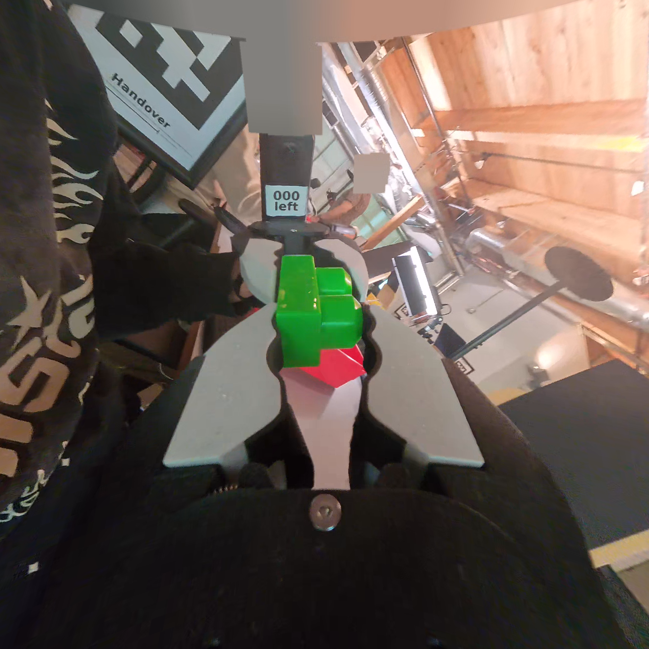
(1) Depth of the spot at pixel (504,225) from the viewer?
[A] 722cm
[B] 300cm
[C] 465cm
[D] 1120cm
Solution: [C]
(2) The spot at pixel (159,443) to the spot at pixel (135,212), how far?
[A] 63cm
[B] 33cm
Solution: [B]
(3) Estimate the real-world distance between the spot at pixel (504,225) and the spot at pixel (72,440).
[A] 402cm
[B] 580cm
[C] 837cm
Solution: [B]
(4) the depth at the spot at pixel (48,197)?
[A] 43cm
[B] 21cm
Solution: [B]
